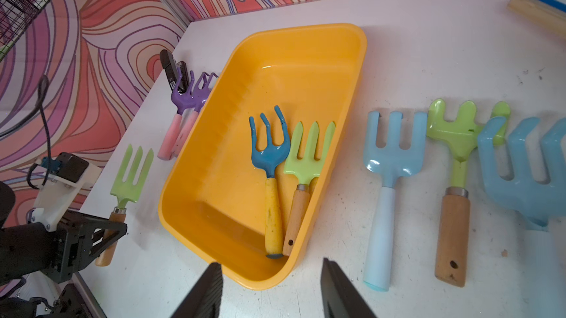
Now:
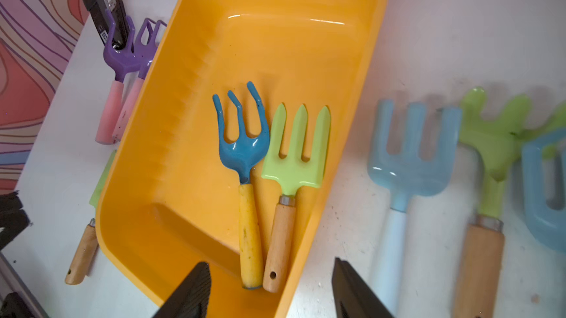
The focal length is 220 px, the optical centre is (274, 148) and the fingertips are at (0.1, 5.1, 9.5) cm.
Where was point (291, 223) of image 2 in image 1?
[305, 203]
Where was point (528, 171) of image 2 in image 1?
[483, 154]
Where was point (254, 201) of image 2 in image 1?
[277, 191]
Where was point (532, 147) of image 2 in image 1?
[484, 137]
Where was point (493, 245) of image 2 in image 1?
[460, 206]
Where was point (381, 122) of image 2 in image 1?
[370, 127]
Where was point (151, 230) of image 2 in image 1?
[195, 219]
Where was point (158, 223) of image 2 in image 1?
[200, 216]
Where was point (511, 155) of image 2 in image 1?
[471, 145]
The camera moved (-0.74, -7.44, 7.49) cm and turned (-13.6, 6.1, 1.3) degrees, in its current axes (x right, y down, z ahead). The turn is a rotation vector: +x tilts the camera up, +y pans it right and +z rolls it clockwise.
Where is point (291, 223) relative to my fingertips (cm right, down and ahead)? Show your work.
Same point in image 1: (305, 203)
Lens distortion: small
Without the rotation = (305, 203) rotated by (13.6, -6.1, -1.3) degrees = (281, 149)
Shift in y = 149 - 223 = -74 px
Pixels from centre = 149 - 148 = 1 px
Depth = (focal length × move down - pixels from centre × move ahead) / shift = (220 × (-7.44) - 1 × 7.49) / (-74) = (-1636.8 - 7.49) / (-74) = -1644.29 / (-74) = 22.2 cm
Right of the camera ≈ 1.7 cm
Down from the camera ≈ 7.1 cm
Offset = (right, down, depth) - fingertips = (1.7, 7.1, 22.2) - (0.1, 5.1, 9.5) = (1.6, 2.0, 12.7) cm
Is that point where the fingertips would close? no
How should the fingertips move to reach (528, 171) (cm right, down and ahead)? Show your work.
Same point in image 1: (483, 154)
Lens distortion: small
Without the rotation = (483, 154) rotated by (13.6, -6.1, -1.3) degrees = (446, 99)
Shift in x = 446 - 528 = -82 px
Pixels from centre = 446 - 274 = 172 px
Depth = (focal length × move right - pixels from centre × move ahead) / shift = (220 × (-0.74) - 172 × 7.49) / (-82) = (-162.8 - 1288.28) / (-82) = -1451.08 / (-82) = 17.7 cm
Right of the camera ≈ 20.5 cm
Down from the camera ≈ 1.7 cm
Offset = (right, down, depth) - fingertips = (20.5, 1.7, 17.7) - (0.1, 5.1, 9.5) = (20.4, -3.4, 8.2) cm
Is that point where the fingertips would close? no
